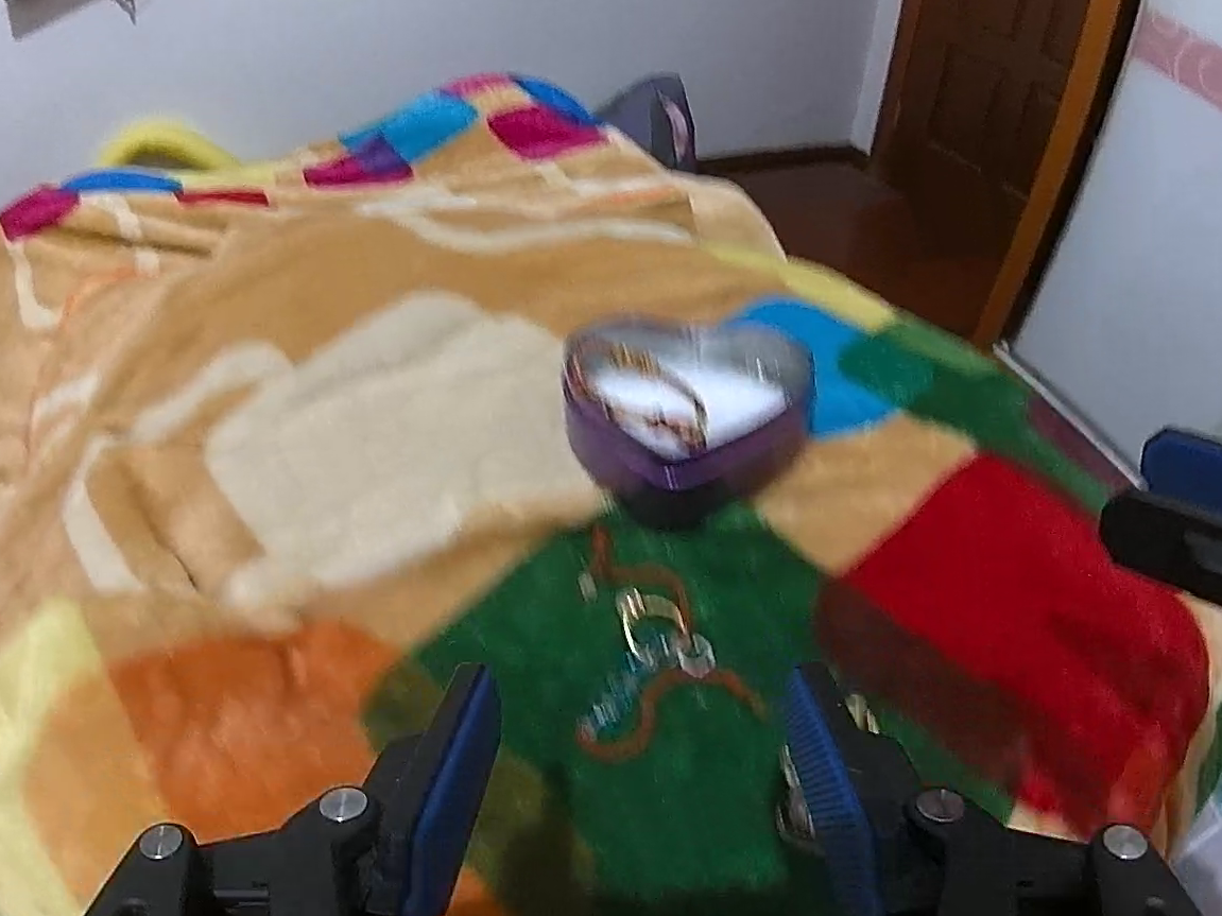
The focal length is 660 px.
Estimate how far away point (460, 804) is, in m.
0.088
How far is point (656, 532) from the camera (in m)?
0.231
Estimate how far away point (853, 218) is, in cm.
169.0
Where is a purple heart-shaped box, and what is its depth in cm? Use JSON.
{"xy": [669, 494], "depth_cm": 21.9}
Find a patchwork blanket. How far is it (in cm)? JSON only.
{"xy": [261, 469], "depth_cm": 24.7}
